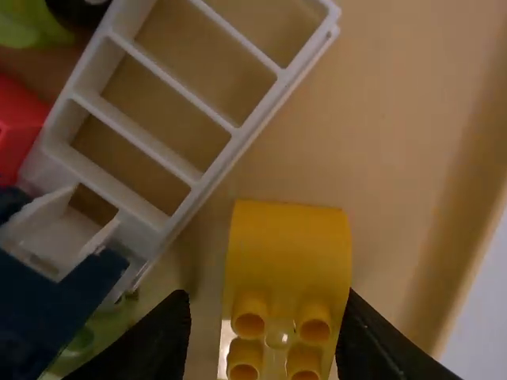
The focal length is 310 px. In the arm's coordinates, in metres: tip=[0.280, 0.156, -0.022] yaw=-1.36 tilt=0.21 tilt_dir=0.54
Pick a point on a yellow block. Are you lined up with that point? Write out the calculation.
Yellow block: at (291, 246)
Where the gripper would land: (261, 305)
Gap right in the picture ≈ 0.007 m
Gap up in the picture ≈ 0.025 m
Picture right, in the arm's axes = (cos(yaw), sin(yaw)) = (cos(-1.36), sin(-1.36)) = (0.209, -0.978)
Picture up, in the arm's axes = (-sin(yaw), cos(yaw)) = (0.978, 0.209)
Move = gap right × picture right + gap up × picture up = 0.007 × (0.209, -0.978) + 0.025 × (0.978, 0.209) = (0.026, -0.002) m
Target = tip + move = (0.280, 0.156) + (0.026, -0.002) = (0.306, 0.154) m
Length of the move = √(0.026² + (-0.002)²) = 0.026 m
Lined up (within 0.02 m)? 0.026 ≥ 0.02, so no
